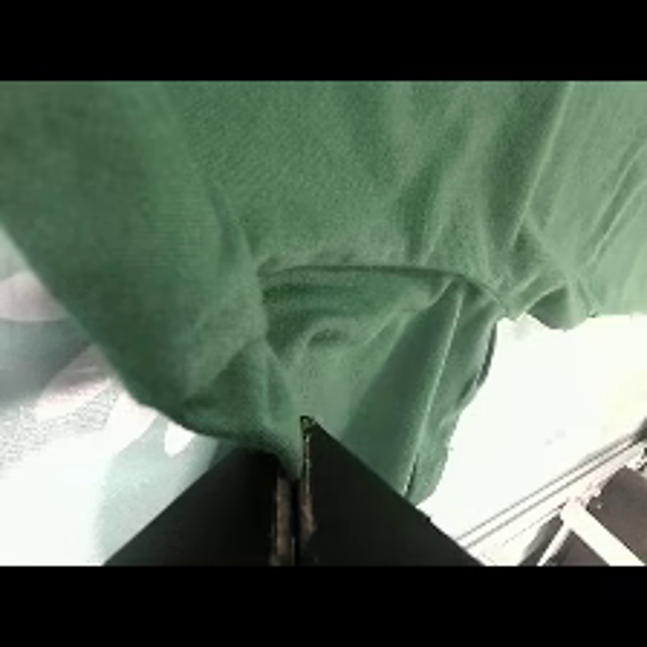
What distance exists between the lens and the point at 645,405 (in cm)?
61.0
